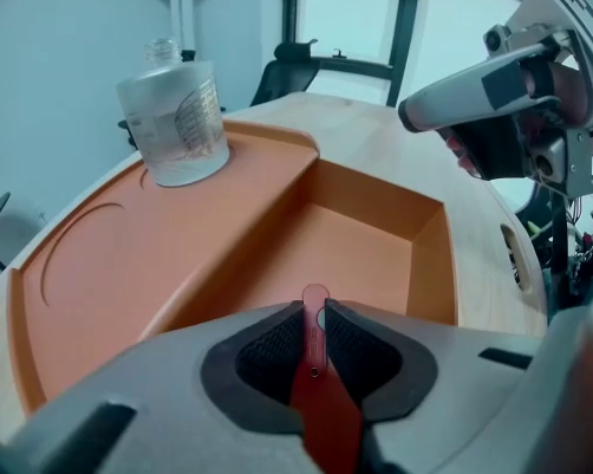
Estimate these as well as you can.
Work out how far pixel 214,123 is from the camera's viewpoint.
Answer:
~9.7 centimetres
What depth would a depth sensor at the camera report for pixel 247,291?
Answer:
~14.0 centimetres
Compute the depth of pixel 360,189 in camera coordinates.
Answer:
~15.1 centimetres
Which one's further back, pixel 449,142 or pixel 395,209?
Answer:
Pixel 395,209
Which object lies further away from the lens, pixel 373,90 or pixel 196,251?
Answer:
Pixel 373,90
How far is pixel 395,209 to pixel 360,189?
Answer:
~3.8 centimetres
Pixel 196,251 is how far from pixel 247,291?
Answer:
~7.1 centimetres
